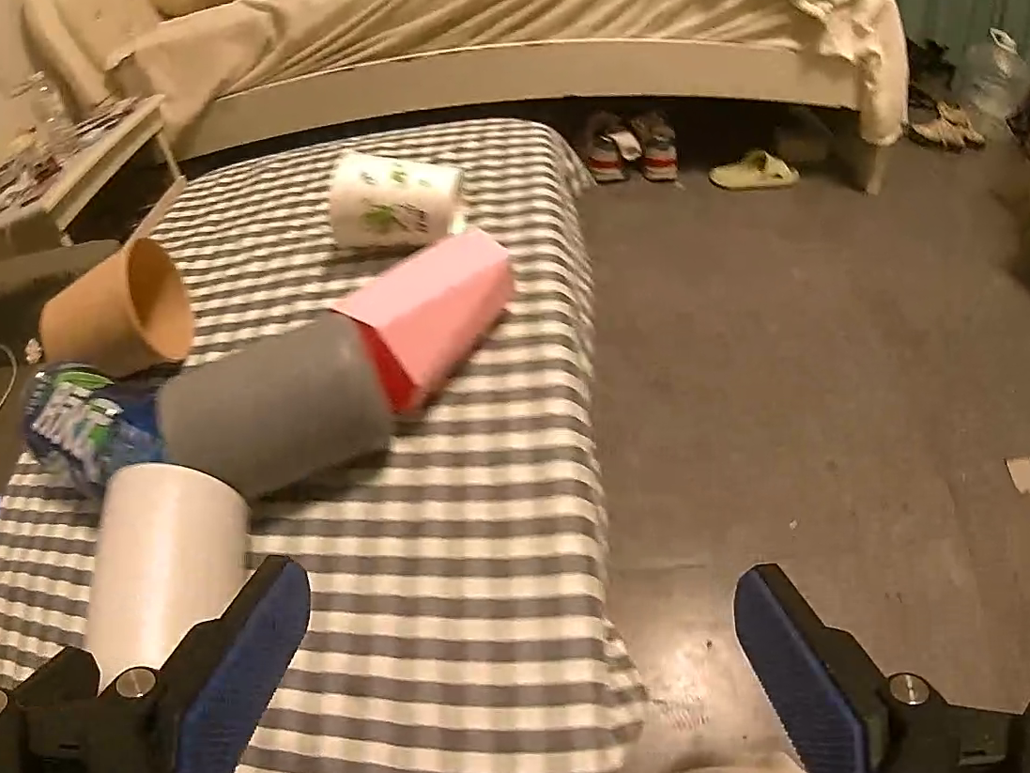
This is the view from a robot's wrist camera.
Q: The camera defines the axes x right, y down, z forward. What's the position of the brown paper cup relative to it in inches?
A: (-9.3, -2.0, 11.1)
